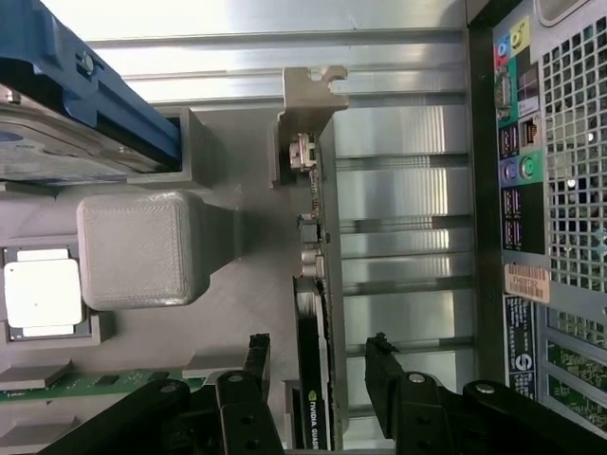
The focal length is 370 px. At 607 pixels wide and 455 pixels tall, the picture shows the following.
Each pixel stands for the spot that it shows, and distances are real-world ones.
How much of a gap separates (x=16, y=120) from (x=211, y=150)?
0.133 metres

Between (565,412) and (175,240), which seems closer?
(175,240)

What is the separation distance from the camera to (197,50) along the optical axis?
0.761ft

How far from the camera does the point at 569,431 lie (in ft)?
0.262

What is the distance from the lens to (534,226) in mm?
194

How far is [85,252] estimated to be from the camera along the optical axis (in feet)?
0.289

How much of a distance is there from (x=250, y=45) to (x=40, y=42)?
171mm

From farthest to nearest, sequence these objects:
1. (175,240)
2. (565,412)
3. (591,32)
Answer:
(565,412)
(591,32)
(175,240)

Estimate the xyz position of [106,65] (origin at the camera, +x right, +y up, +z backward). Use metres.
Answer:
(-0.064, 0.054, -0.120)

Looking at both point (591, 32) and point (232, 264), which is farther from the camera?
point (232, 264)

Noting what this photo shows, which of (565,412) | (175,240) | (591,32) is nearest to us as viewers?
(175,240)

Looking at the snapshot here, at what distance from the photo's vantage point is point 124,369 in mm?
227

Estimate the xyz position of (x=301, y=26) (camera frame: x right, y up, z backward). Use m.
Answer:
(-0.001, 0.129, -0.233)

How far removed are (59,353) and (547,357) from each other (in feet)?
0.955

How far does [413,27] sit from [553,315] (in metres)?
0.193

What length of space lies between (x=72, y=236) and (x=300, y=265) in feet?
0.440

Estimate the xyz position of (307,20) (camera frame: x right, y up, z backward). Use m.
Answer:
(0.003, 0.133, -0.233)

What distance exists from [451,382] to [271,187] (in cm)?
17.1

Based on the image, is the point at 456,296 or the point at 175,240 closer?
the point at 175,240

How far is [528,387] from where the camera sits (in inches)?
8.87

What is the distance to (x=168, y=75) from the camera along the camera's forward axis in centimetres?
23.2

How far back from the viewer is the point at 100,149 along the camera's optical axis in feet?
0.450

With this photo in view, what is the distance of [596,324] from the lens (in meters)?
0.162
